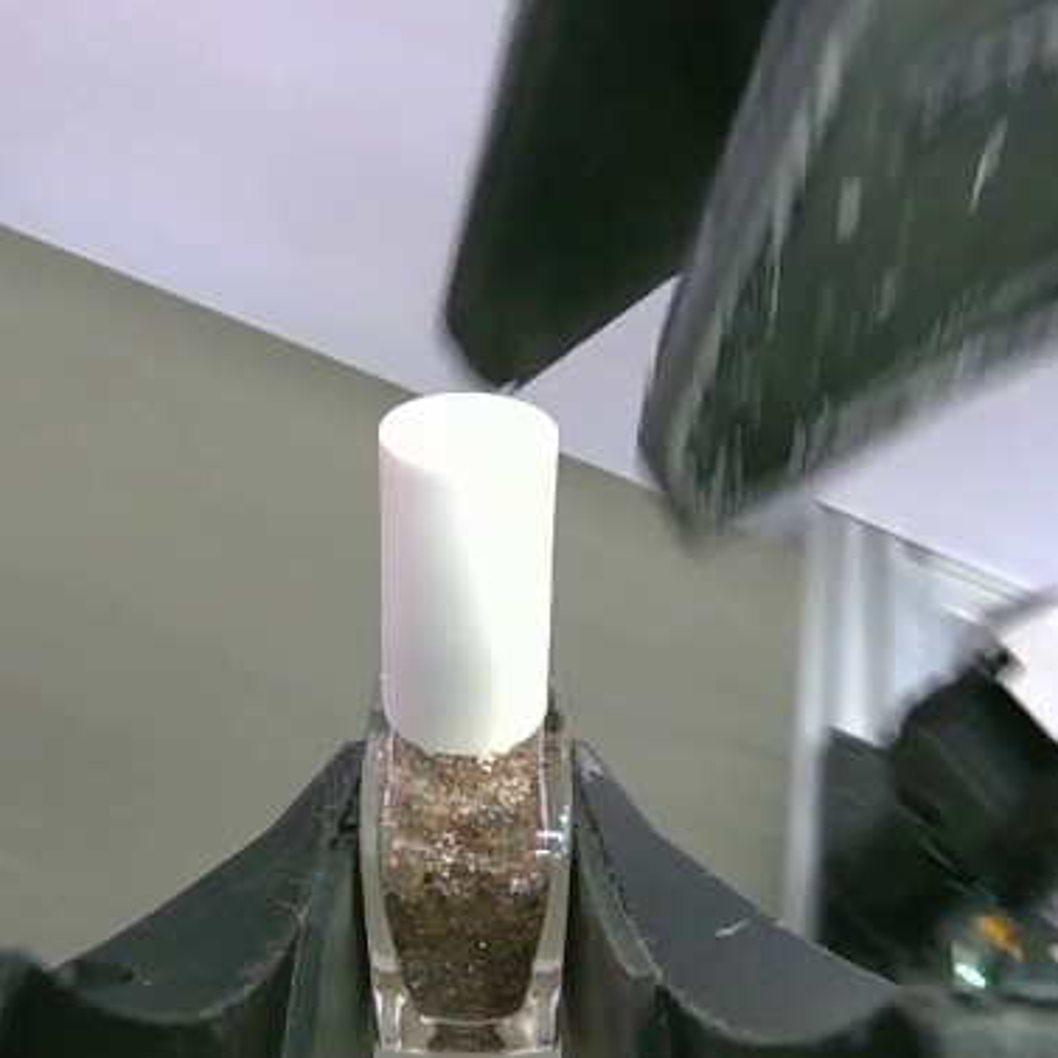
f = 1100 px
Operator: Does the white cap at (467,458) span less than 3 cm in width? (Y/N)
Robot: Y
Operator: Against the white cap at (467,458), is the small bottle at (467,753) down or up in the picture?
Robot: down
